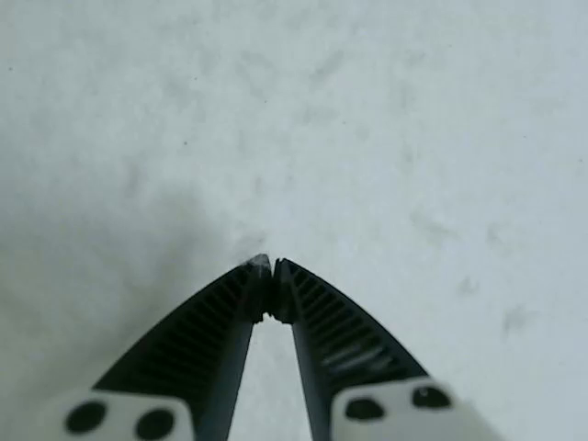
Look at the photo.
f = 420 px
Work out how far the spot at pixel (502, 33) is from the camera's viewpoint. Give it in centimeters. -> 23.3
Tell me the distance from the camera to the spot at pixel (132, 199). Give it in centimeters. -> 15.5
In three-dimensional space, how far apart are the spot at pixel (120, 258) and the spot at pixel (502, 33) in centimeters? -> 22.9
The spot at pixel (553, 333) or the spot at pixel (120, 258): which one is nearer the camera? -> spot at pixel (120, 258)
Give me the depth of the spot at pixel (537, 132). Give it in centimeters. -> 23.5
